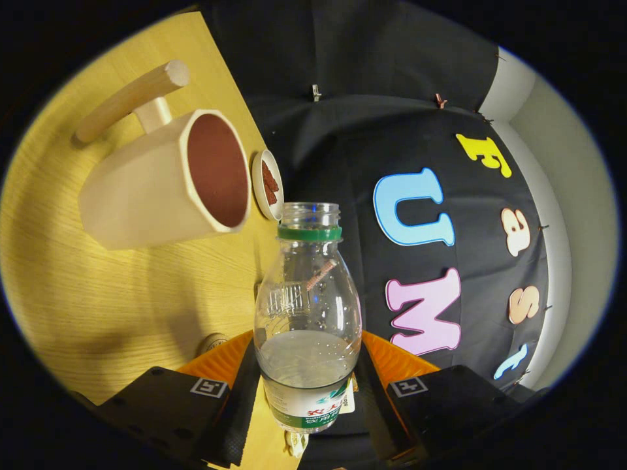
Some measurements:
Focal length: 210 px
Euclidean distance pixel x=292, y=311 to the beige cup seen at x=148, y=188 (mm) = 91
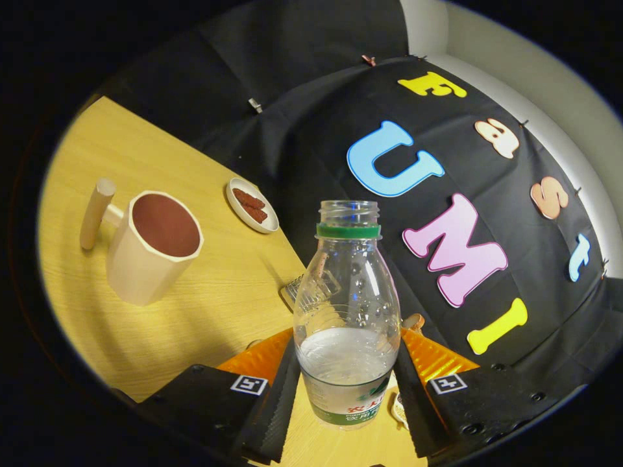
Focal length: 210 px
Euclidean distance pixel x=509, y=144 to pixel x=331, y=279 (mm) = 1070
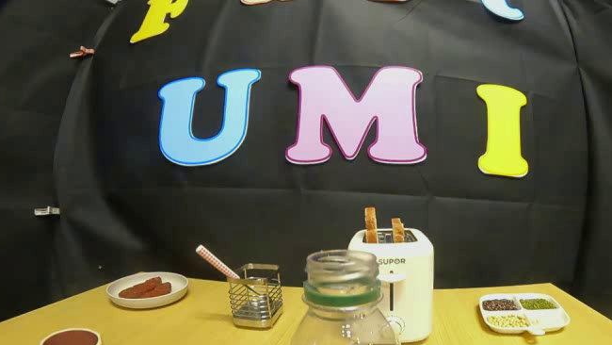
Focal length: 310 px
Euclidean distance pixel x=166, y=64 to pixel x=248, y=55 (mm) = 299
